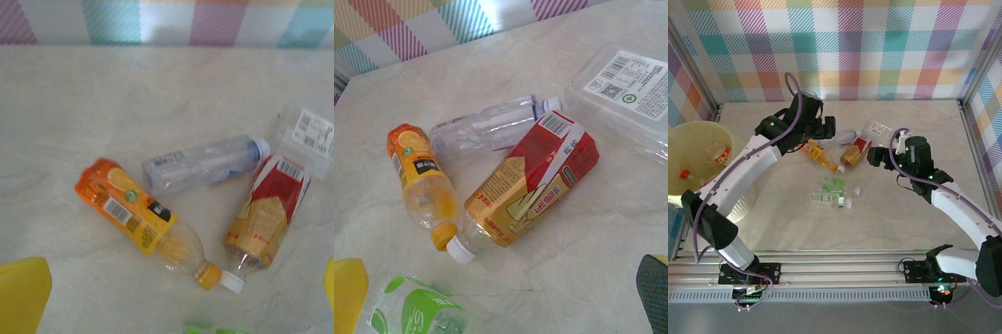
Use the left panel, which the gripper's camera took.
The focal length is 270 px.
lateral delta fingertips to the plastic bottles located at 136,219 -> Left 5.6 cm.
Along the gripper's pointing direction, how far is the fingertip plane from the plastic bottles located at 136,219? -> 19.0 cm.
